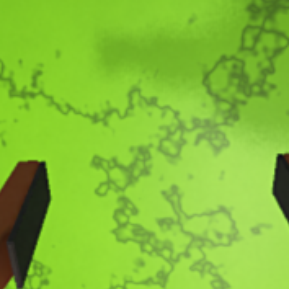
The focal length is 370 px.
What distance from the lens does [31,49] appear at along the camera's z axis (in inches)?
10.65

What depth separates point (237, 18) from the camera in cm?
23.1

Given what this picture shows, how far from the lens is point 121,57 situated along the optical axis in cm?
25.6

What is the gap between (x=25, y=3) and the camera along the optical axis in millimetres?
262

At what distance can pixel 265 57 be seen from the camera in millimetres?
233

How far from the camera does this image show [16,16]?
10.49 inches
